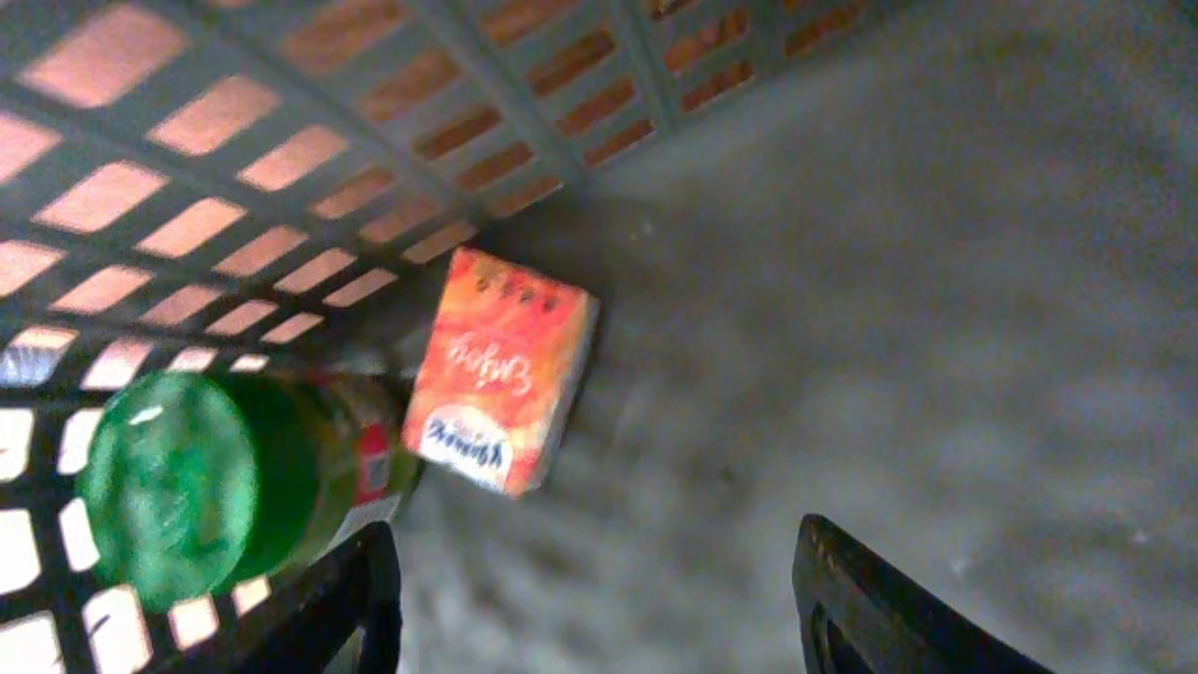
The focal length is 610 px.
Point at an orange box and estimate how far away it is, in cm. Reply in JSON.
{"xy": [513, 326], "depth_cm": 20.5}
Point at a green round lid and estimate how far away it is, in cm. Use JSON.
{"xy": [169, 480], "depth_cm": 17.1}
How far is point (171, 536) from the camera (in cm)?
17.0
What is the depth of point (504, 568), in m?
0.23
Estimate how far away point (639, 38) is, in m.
0.16
